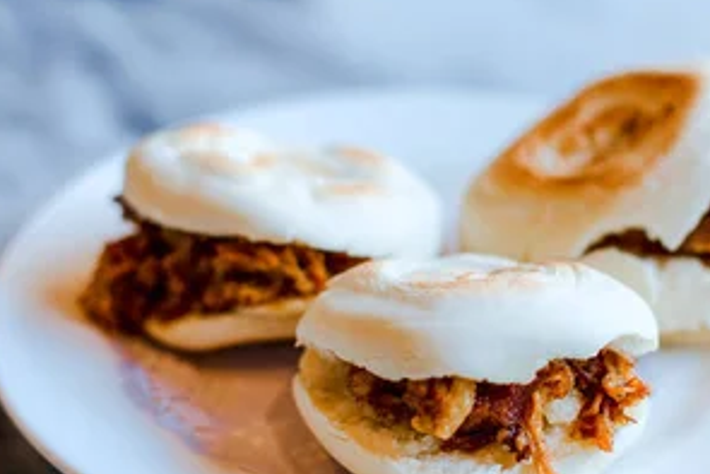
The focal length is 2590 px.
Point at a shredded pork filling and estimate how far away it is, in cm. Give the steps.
Location: (511, 407)
Edge pixels: (352, 395), (648, 393)
Size in the image = √((648 - 352)² + (395 - 393)²) = 296 px
True size ≈ 6.3 cm
Distance = focal length × true size / size in the image = 2590 × 6.3 / 296 = 55.1 cm
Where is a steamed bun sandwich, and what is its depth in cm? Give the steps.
Location: (472, 376)
Edge pixels: (299, 376), (646, 386)
Size in the image = √((646 - 299)² + (386 - 376)²) = 347 px
True size ≈ 7.3 cm
Distance = focal length × true size / size in the image = 2590 × 7.3 / 347 = 54.5 cm
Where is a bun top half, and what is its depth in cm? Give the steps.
Location: (475, 318)
Edge pixels: (302, 318), (653, 318)
Size in the image = 653 - 302 = 351 px
True size ≈ 7.4 cm
Distance = focal length × true size / size in the image = 2590 × 7.4 / 351 = 54.6 cm
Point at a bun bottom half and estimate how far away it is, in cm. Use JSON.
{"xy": [427, 458], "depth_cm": 54.8}
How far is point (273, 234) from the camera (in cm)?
59.8
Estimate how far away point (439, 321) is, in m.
0.541
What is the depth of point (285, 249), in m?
0.604
